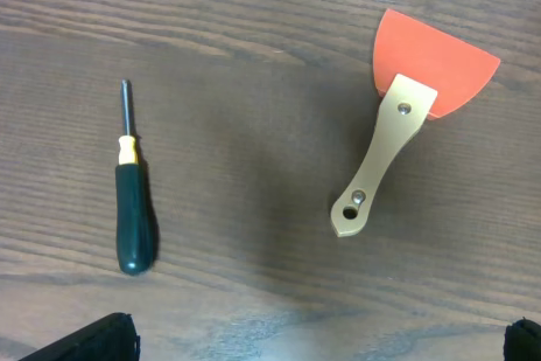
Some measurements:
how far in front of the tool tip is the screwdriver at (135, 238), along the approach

0.14 m forward.

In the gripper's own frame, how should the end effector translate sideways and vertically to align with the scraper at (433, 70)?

Go 0.08 m right and 0.04 m up.

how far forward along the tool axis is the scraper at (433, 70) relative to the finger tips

Looks like 0.23 m.

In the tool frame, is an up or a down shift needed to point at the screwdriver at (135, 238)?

It's down.

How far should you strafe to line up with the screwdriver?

0.12 m left to line up with the screwdriver.

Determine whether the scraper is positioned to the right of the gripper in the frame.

yes

